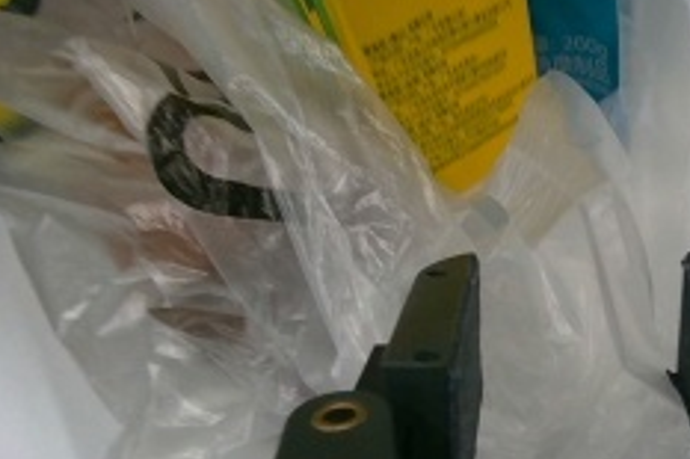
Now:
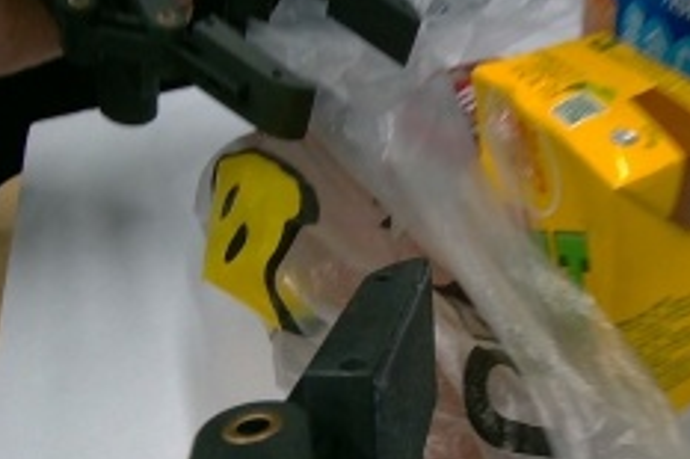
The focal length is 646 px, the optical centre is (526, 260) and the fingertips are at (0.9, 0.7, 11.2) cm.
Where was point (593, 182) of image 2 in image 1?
out of view
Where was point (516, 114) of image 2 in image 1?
out of view
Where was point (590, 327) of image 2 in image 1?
[339, 82]
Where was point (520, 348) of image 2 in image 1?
[255, 102]
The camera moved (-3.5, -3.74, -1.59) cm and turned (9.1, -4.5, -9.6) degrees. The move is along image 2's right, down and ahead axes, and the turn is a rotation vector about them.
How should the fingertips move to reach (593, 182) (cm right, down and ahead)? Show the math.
Same point in image 1: out of view, so can't triangulate
Depth by eye ≈ 12.8 cm
Right of the camera = (x − centre x) × depth ÷ focal length = (593 − 526) × 12.8 ÷ 646 = 1.3 cm
Down from the camera = (y − centre y) × depth ÷ focal length = (182 − 260) × 12.8 ÷ 646 = -1.5 cm
From the fingertips = (right, down, depth) − fingertips = (1.3, -1.5, 12.8) − (0.9, 0.7, 11.2) = (0.4, -2.2, 1.6) cm
Would the fingertips close on that exact spot? no
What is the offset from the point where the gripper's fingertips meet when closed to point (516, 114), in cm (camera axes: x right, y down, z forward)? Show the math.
Same point in image 1: out of view, so can't triangulate
Depth by eye ≈ 14.9 cm
Right of the camera = (x − centre x) × depth ÷ focal length = (516 − 526) × 14.9 ÷ 646 = -0.2 cm
Down from the camera = (y − centre y) × depth ÷ focal length = (114 − 260) × 14.9 ÷ 646 = -3.4 cm
From the fingertips = (right, down, depth) − fingertips = (-0.2, -3.4, 14.9) − (0.9, 0.7, 11.2) = (-1.1, -4.1, 3.7) cm
Would the fingertips close on that exact spot? no
